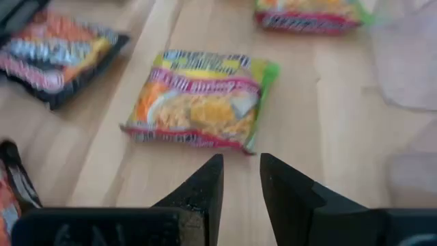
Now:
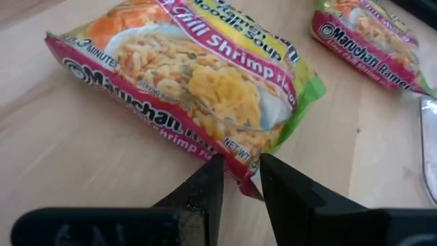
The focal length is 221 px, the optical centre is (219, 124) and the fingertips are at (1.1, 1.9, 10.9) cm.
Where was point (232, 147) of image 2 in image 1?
[226, 135]
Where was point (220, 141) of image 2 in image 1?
[219, 135]
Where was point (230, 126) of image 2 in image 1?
[220, 126]
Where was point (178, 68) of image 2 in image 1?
[183, 111]
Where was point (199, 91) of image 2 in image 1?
[198, 117]
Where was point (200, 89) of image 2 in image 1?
[198, 116]
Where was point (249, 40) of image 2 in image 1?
[213, 71]
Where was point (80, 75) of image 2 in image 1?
[142, 138]
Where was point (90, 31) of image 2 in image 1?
[136, 115]
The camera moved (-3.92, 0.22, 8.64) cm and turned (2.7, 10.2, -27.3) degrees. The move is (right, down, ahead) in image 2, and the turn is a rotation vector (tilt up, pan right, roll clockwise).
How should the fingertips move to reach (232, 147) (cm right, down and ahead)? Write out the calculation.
Match in image 1: (226, 135)
Lens distortion: small
Corrected for the turn = (226, 135) rotated by (-2.7, -10.2, 27.3) degrees = (179, 138)
Disparity in x = 179 - 232 = -53 px
Pixels from centre = 179 - 219 = -40 px
Depth = (focal length * move right - pixels from centre * move ahead) / disparity = (221 * (-3.92) - (-40) * 8.64) / (-53) = (-866.32 - (-345.6)) / (-53) = -520.72 / (-53) = 9.8 cm
Right of the camera = (x - centre x) * depth / focal length = (232 - 219) * 9.8 / 221 = 0.6 cm
Down from the camera = (y - centre y) * depth / focal length = (147 - 124) * 9.8 / 221 = 1.0 cm
Offset = (right, down, depth) - fingertips = (0.6, 1.0, 9.8) - (1.1, 1.9, 10.9) = (-0.5, -0.9, -1.1) cm
If I closed now, would that point be between the fingertips? maybe
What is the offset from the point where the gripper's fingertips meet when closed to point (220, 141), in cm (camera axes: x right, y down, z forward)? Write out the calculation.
Match in image 1: (219, 135)
Lens distortion: small
Corrected for the turn = (219, 135) rotated by (-2.7, -10.2, 27.3) degrees = (173, 135)
Disparity in x = 173 - 220 = -47 px
Pixels from centre = 173 - 219 = -46 px
Depth = (focal length * move right - pixels from centre * move ahead) / disparity = (221 * (-3.92) - (-46) * 8.64) / (-47) = (-866.32 - (-397.44)) / (-47) = -468.88 / (-47) = 10.0 cm
Right of the camera = (x - centre x) * depth / focal length = (220 - 219) * 10.0 / 221 = 0.0 cm
Down from the camera = (y - centre y) * depth / focal length = (141 - 124) * 10.0 / 221 = 0.8 cm
Offset = (right, down, depth) - fingertips = (0.0, 0.8, 10.0) - (1.1, 1.9, 10.9) = (-1.1, -1.1, -0.9) cm
If I closed now, would that point be between the fingertips? maybe
